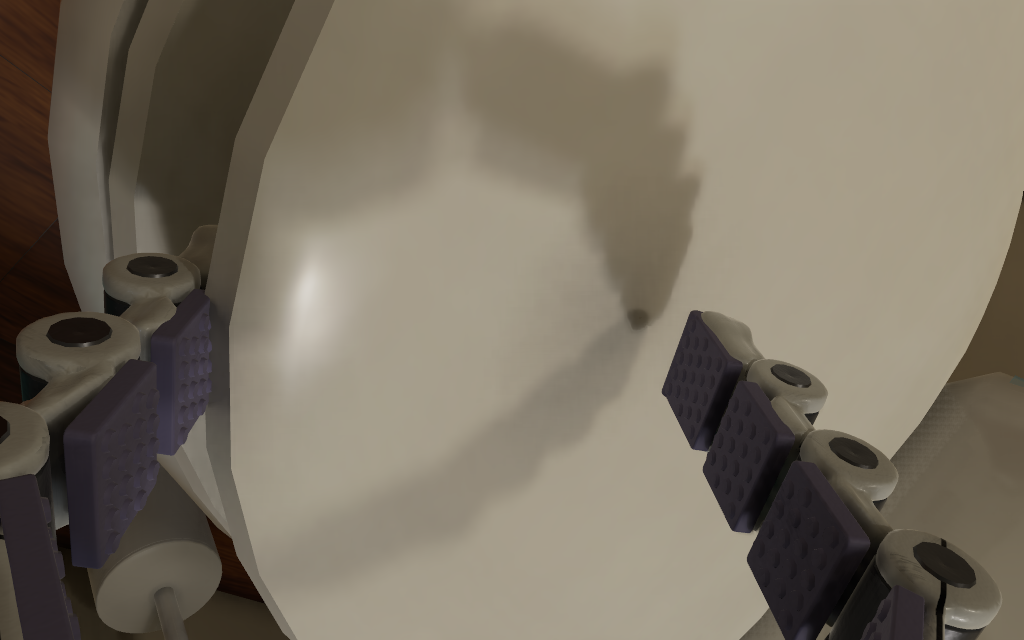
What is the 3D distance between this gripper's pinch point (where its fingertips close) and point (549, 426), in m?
0.038

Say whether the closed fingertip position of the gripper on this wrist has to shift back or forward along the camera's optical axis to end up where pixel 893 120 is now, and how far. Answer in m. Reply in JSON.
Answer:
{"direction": "forward", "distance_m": 0.059}

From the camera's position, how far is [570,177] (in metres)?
0.137

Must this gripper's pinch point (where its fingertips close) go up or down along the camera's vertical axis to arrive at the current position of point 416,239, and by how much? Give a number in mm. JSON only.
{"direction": "up", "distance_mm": 18}

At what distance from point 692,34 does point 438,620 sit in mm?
157

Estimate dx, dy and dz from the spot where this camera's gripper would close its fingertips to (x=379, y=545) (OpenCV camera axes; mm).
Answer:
(-23, 47, 11)

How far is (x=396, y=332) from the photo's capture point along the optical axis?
13.1cm

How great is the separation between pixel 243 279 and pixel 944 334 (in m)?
0.358

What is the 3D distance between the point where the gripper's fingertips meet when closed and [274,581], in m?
0.068

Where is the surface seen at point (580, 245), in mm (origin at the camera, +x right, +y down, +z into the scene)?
(14, -16, 148)

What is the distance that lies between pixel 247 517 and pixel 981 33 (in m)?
0.247

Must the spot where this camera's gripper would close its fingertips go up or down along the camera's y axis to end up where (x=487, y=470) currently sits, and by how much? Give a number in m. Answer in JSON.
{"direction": "down", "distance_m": 0.032}

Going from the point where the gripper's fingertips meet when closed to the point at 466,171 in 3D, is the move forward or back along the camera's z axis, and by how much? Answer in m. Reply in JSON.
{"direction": "back", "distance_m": 0.027}

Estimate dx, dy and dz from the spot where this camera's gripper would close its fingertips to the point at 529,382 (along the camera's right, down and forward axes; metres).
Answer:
(0.011, 0.010, 0.012)

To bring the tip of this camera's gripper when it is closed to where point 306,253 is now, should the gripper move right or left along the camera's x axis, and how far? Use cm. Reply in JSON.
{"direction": "left", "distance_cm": 2.6}

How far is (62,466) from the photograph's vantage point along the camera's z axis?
92 mm

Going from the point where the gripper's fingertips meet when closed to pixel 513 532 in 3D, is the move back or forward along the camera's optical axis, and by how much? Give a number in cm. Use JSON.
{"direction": "forward", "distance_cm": 4.1}

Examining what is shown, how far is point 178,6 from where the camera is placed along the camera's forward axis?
14.6 centimetres

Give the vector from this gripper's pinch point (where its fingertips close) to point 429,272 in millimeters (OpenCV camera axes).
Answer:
(-8, -12, -21)

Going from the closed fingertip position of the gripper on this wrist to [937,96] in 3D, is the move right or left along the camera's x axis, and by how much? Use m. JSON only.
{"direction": "right", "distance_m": 0.138}
